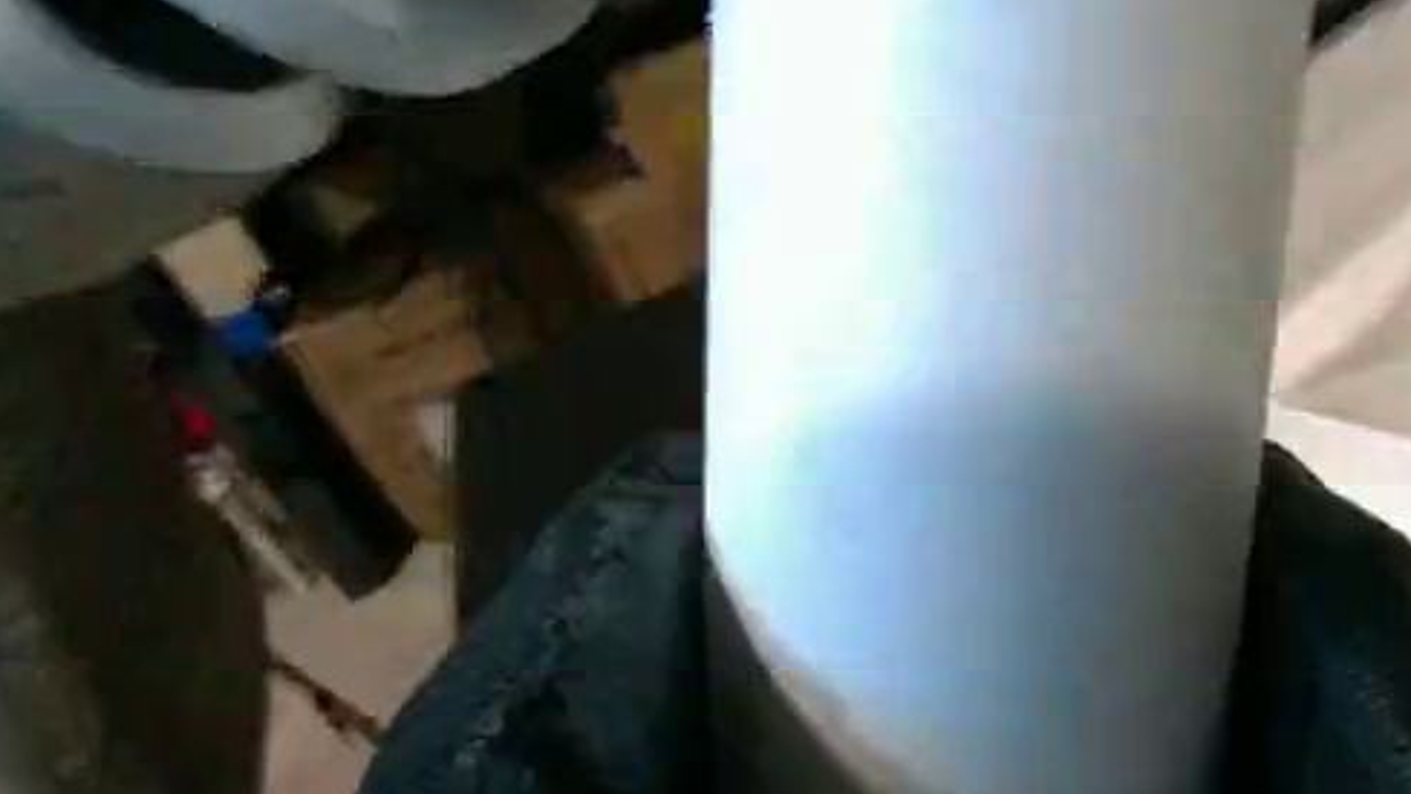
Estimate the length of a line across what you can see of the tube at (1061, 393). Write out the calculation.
Real size ≈ 3.8 cm
Opposite edges: (712, 384), (1263, 399)
Size in the image = √((1263 - 712)² + (399 - 384)²) = 551 px
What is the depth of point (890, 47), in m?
0.069
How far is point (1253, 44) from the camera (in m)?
0.071
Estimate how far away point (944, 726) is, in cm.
7.4
